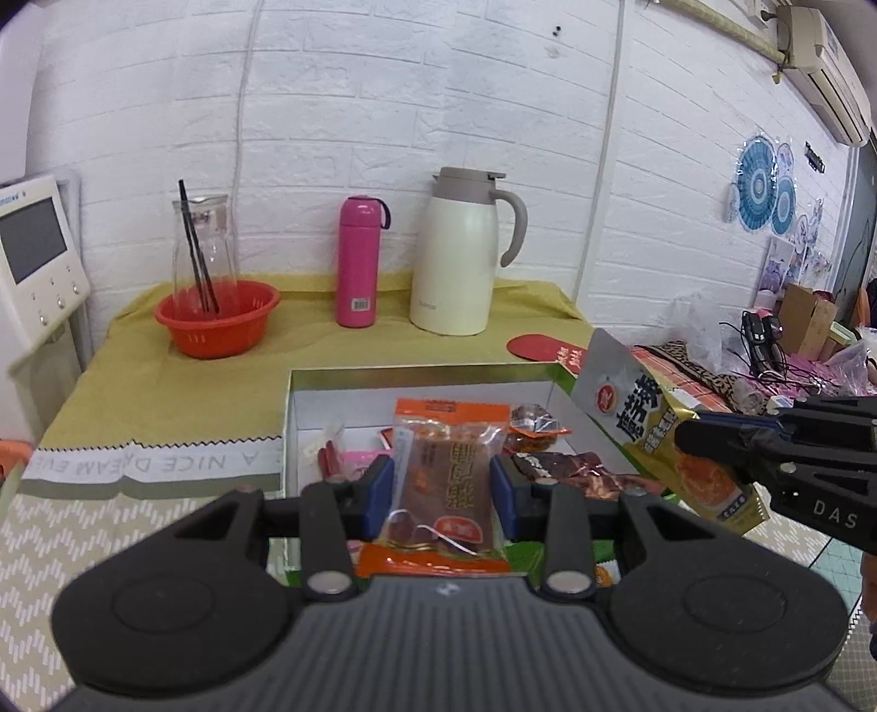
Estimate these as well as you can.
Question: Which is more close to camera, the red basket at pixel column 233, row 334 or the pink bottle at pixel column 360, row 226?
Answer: Pretty sure it's the red basket.

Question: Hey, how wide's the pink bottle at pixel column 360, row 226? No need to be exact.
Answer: Probably around 61 mm.

